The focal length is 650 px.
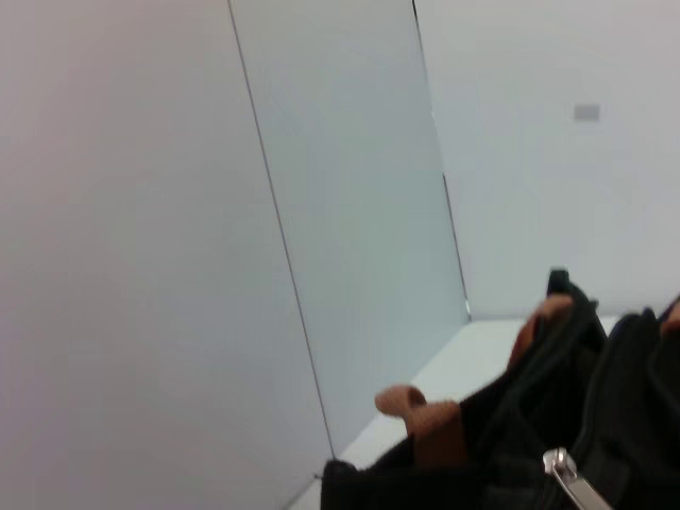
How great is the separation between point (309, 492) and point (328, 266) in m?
0.238

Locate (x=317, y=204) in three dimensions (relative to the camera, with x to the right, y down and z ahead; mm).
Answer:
(-17, -59, 711)

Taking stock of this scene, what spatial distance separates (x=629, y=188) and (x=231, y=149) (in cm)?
55.0

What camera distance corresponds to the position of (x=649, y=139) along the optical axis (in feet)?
2.731

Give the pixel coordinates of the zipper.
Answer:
(572,479)

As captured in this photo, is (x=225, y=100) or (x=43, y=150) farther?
(x=225, y=100)

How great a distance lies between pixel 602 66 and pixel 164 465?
2.306 ft

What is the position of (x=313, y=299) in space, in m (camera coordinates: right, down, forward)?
(-0.021, 0.045, 0.698)

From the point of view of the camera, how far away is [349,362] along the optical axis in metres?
0.749

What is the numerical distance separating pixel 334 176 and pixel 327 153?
0.091 ft

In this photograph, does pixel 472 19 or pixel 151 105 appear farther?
pixel 472 19

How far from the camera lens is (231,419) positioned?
0.581 meters

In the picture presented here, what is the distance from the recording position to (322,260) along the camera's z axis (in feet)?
2.344

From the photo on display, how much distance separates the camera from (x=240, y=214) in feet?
1.988

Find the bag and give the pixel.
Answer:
(628, 404)

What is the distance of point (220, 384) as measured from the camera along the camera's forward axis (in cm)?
57.3

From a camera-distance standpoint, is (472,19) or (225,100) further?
(472,19)

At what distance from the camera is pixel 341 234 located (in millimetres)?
749

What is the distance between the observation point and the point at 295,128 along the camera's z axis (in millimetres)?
684
